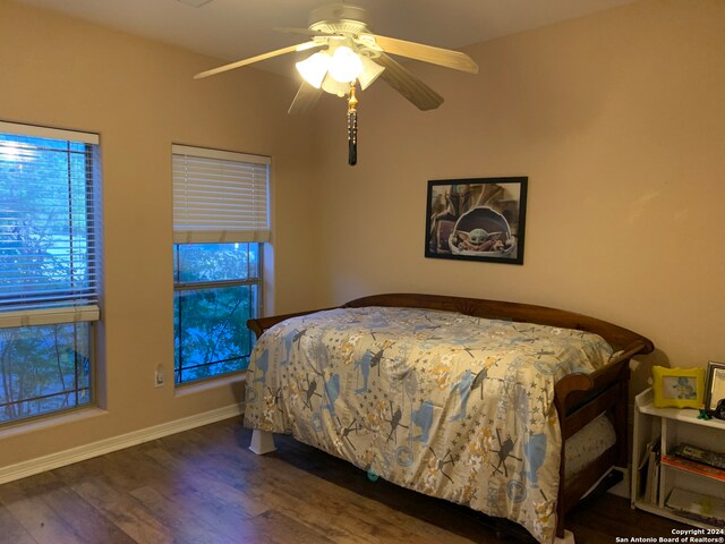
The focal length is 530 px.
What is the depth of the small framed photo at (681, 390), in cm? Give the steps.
Edges: (652, 387), (704, 387)
Actual size ≈ 24.2 cm
Size in pixels = 704 - 652 = 52 px
Distance from the camera = focal length × actual size / size in pixels = 530 × 24.2 / 52 = 246.7 cm
